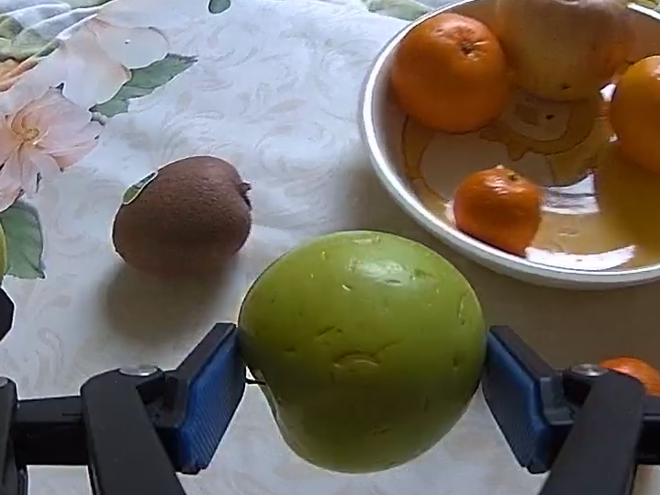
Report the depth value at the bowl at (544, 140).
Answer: About 32.5 cm from the camera.
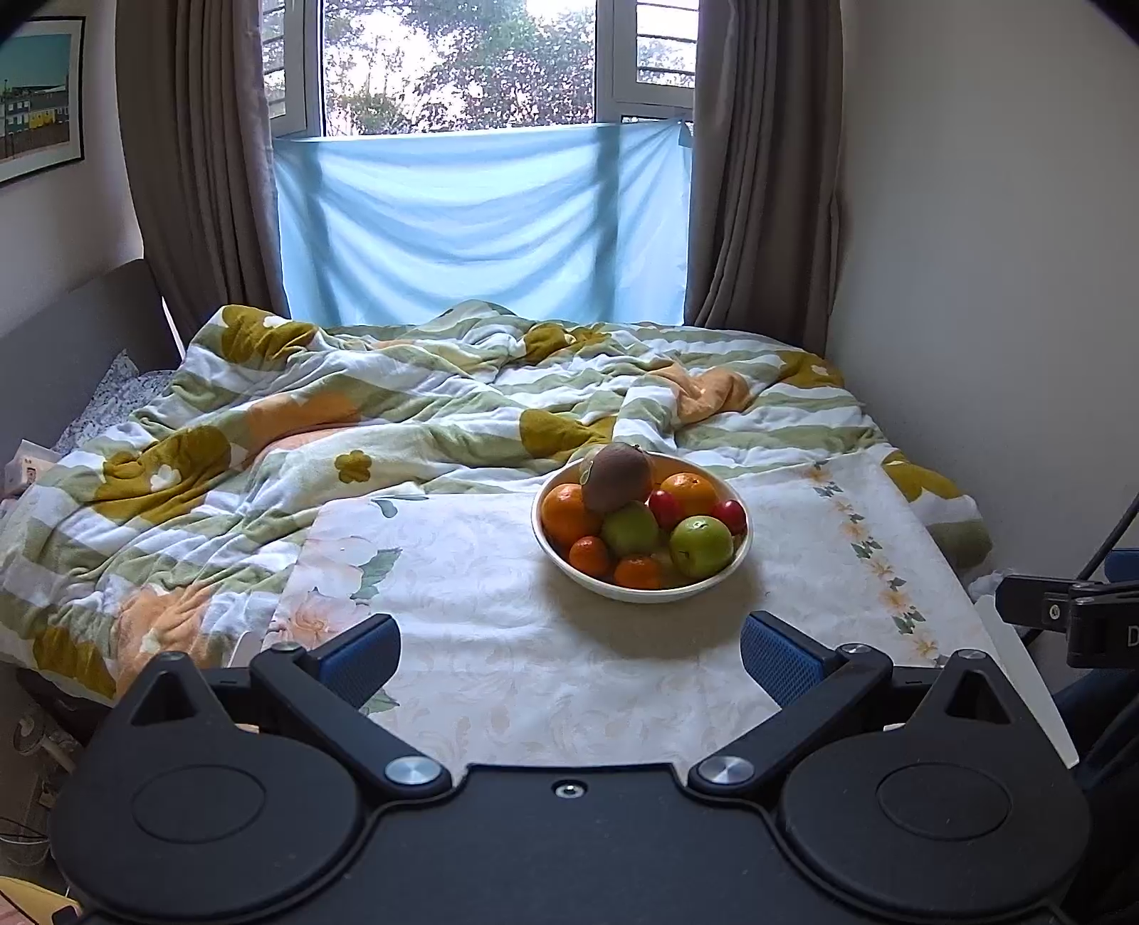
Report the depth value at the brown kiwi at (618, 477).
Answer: About 42.4 cm from the camera.
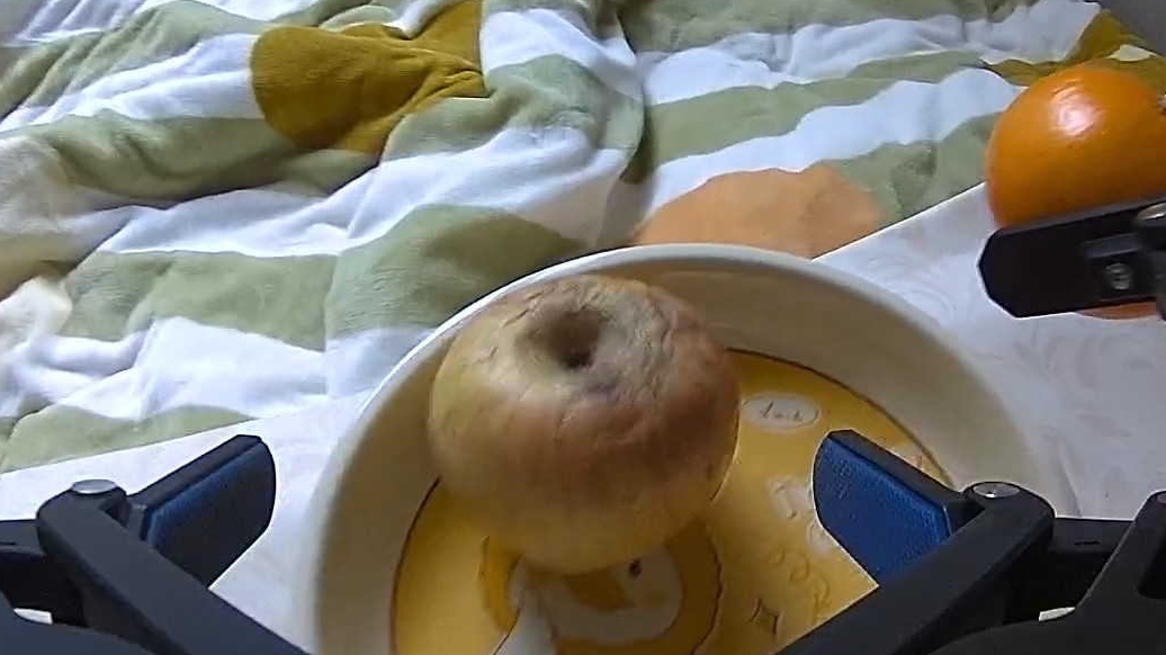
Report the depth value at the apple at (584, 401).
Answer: About 17.0 cm from the camera.
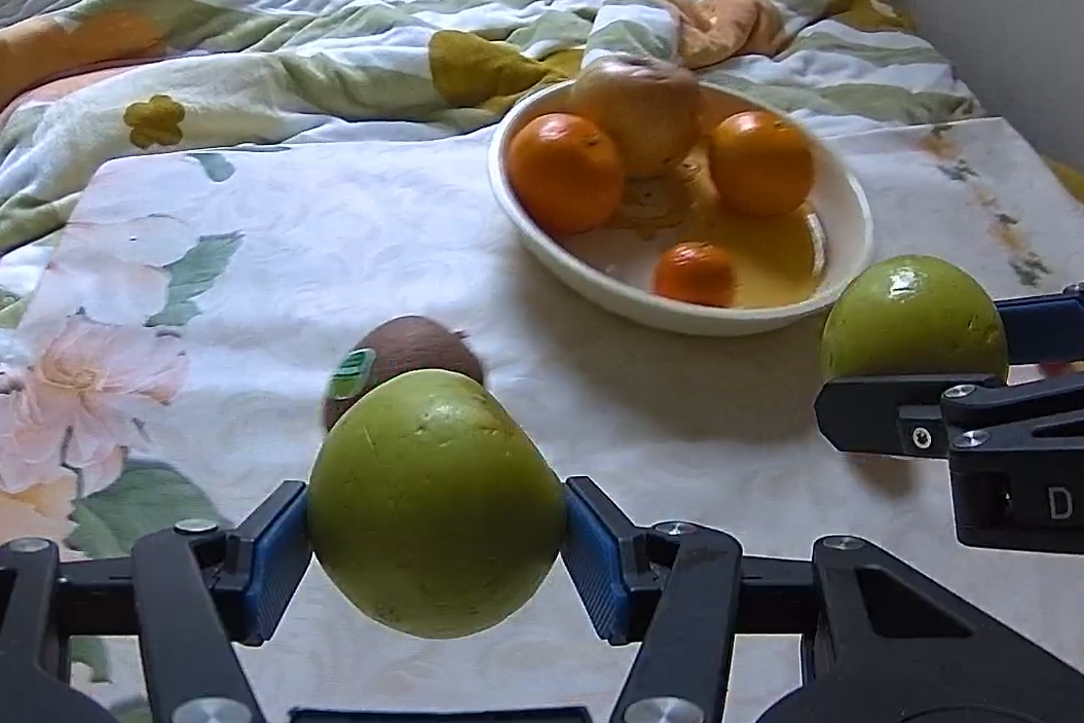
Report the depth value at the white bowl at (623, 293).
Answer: About 29.7 cm from the camera.
